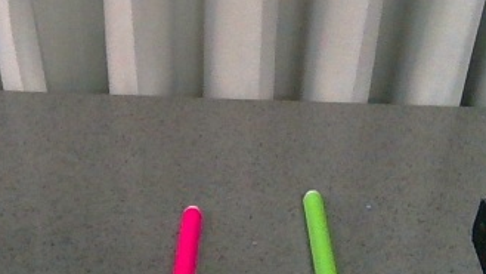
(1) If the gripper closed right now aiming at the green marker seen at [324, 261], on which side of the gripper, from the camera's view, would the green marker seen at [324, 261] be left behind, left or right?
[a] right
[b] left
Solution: [a]
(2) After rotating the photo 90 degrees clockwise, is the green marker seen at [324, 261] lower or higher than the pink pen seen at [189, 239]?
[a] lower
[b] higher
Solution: [a]
